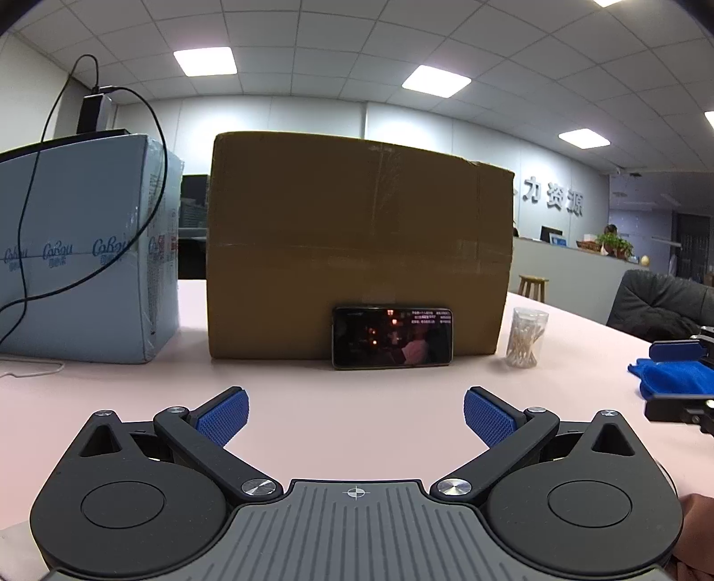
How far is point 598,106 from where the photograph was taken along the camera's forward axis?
7.932 feet

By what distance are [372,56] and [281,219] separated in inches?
132.91

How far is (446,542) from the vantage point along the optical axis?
44 mm

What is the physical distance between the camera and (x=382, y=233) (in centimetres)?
39.3

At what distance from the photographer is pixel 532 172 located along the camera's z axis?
3.959m

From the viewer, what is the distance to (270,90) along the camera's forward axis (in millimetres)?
3512

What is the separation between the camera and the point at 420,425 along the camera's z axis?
28.1 cm

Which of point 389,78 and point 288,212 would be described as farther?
point 389,78

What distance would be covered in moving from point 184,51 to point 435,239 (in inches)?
149.46

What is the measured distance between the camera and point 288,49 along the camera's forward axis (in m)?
2.587

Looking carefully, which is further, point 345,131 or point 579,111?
point 345,131

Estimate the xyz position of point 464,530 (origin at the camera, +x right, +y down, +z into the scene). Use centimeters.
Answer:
(1.9, 3.9, 4.7)

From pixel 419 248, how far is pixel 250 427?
283 millimetres

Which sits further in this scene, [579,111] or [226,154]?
[579,111]

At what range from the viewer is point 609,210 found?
417.7cm

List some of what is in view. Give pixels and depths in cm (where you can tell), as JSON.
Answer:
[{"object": "phone", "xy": [392, 338], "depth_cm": 40.4}, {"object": "big cardboard box", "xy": [357, 250], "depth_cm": 39.2}, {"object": "pale blue wrapped carton", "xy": [85, 250], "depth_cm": 28.1}, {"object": "blue cloth", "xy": [670, 378]}]

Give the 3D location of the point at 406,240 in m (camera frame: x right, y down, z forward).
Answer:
(0.059, -0.083, 0.401)

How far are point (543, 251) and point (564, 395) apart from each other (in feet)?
9.334
